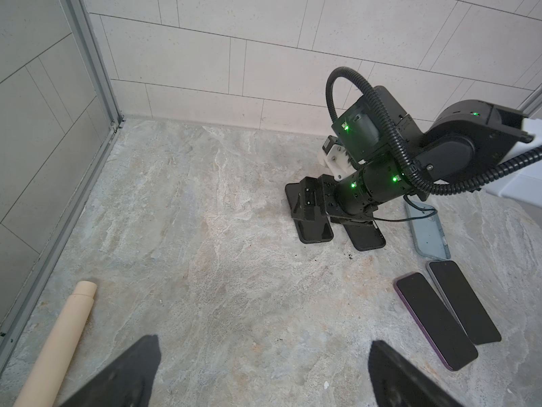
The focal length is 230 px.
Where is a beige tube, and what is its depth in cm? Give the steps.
Location: (40, 390)
Edge pixels: (46, 341), (72, 354)
Apparent size = √((72 − 46)² + (354 − 341)²) = 29 px
Actual size ≈ 3.3 cm
Depth = focal length × actual size / apparent size = 230 × 3.3 / 29 = 26.2 cm
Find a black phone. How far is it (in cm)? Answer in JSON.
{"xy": [453, 346], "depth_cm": 37.8}
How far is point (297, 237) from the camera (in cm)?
46.2
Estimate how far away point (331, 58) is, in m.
0.572
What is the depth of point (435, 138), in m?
0.221
